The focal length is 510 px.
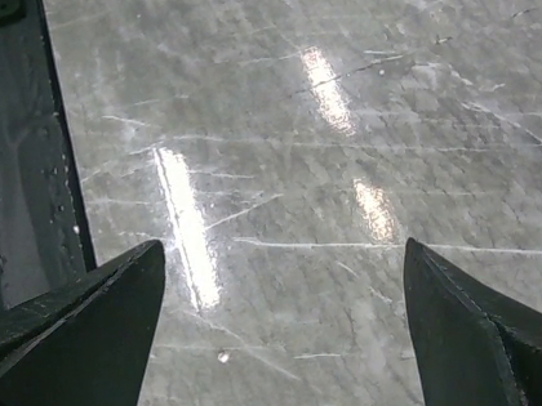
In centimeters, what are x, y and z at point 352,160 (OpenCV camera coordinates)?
(6.2, -3.2, 37.8)

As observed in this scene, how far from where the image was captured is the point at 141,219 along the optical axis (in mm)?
391

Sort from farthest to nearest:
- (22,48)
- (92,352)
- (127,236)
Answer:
(22,48)
(127,236)
(92,352)

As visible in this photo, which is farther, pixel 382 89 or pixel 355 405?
pixel 382 89

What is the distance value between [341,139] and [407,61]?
8.5 centimetres

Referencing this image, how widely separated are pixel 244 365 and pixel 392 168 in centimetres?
17.6

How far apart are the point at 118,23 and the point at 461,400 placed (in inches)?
17.24

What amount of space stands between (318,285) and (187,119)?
168mm

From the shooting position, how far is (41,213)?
15.85 inches

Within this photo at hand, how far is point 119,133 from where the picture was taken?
1.363ft

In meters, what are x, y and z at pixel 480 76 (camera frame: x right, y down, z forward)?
(0.162, -0.098, 0.382)

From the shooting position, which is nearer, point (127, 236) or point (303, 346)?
point (303, 346)

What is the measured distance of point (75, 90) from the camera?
43.4 cm

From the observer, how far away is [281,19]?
0.423 metres

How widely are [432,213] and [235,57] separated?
20.3 centimetres

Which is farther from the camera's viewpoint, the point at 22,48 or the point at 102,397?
the point at 22,48

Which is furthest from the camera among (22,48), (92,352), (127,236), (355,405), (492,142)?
(22,48)

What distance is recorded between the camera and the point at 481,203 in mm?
355

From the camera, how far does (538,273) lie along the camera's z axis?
33.6 cm

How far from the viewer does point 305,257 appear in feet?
1.193

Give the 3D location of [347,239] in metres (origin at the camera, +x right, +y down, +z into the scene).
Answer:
(0.055, 0.026, 0.363)

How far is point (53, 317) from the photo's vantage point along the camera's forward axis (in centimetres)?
9.2

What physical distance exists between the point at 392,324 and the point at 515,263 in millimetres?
94
